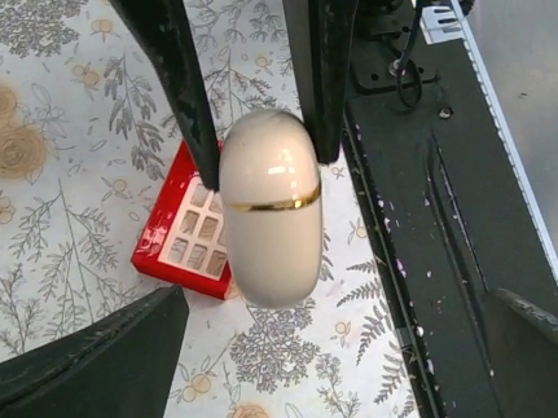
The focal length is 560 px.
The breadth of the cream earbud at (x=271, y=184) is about 21 mm.
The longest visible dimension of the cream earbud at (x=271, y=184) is 46 mm.
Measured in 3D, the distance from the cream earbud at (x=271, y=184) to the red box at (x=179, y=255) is 289 mm.
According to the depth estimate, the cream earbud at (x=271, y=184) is 118 mm from the camera.
